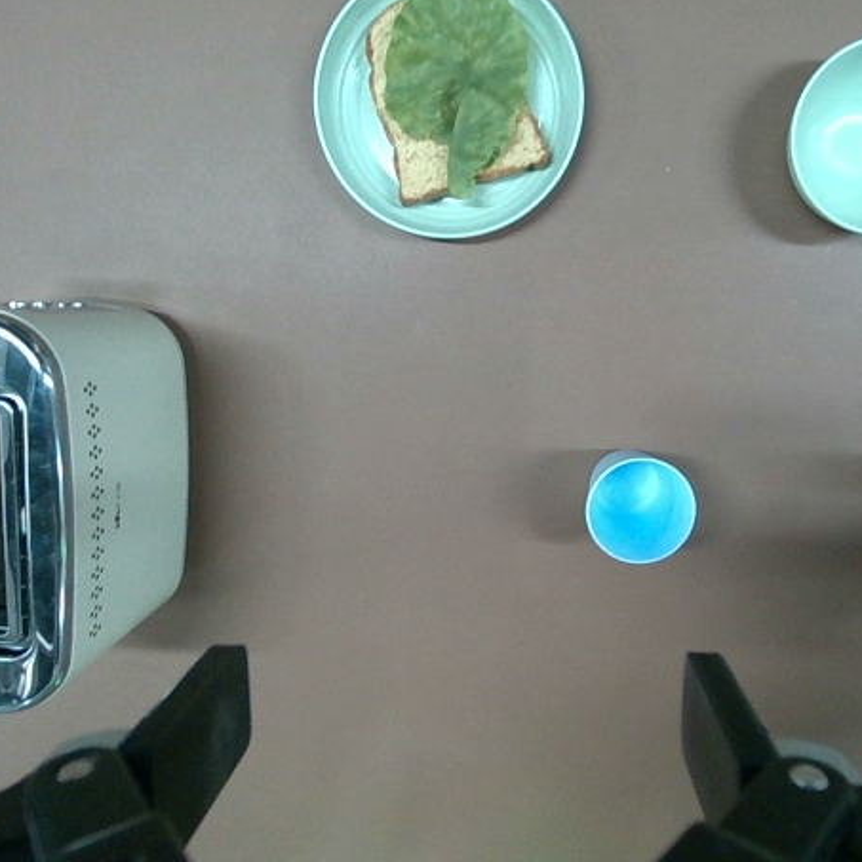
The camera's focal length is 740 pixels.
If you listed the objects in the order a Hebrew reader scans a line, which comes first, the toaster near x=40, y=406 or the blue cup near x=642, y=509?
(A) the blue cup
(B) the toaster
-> A
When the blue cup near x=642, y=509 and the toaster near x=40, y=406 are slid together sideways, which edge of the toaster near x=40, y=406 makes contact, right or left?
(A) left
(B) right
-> B
